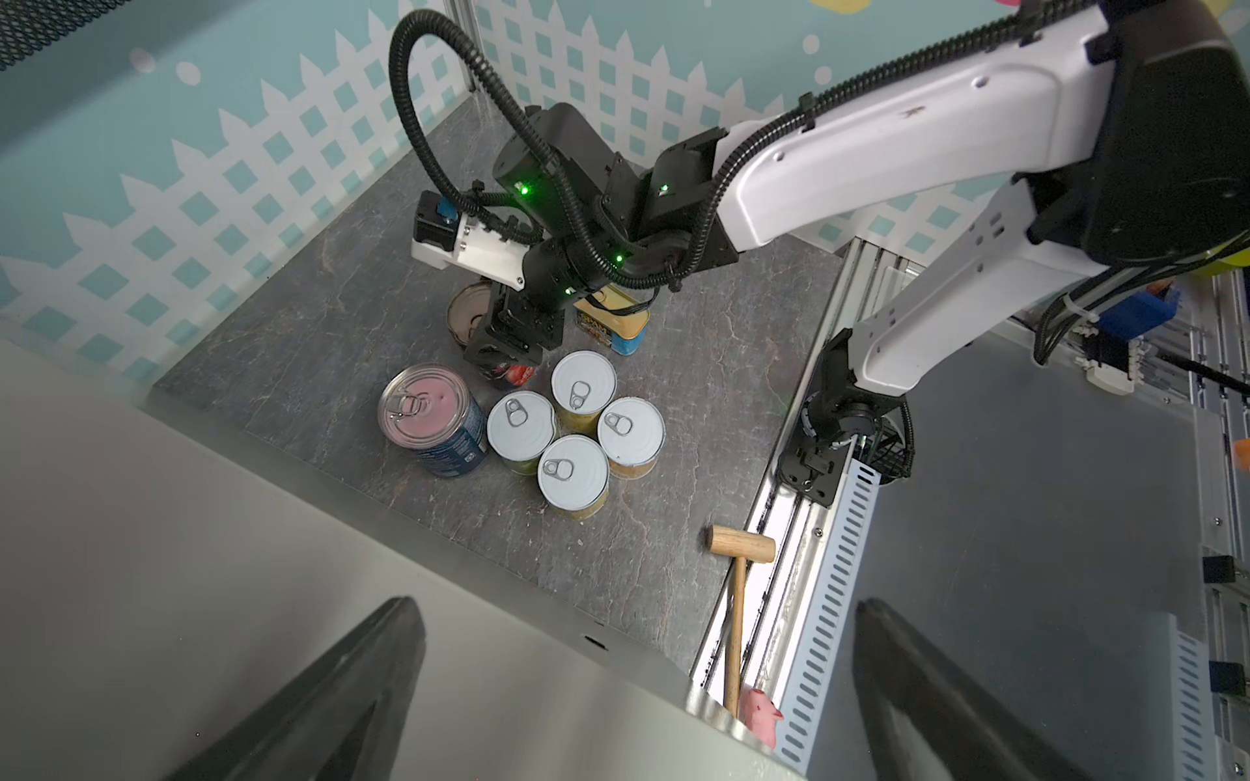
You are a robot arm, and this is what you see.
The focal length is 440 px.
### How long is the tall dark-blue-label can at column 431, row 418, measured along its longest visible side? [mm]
122

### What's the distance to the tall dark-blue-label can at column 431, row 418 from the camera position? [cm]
42.6

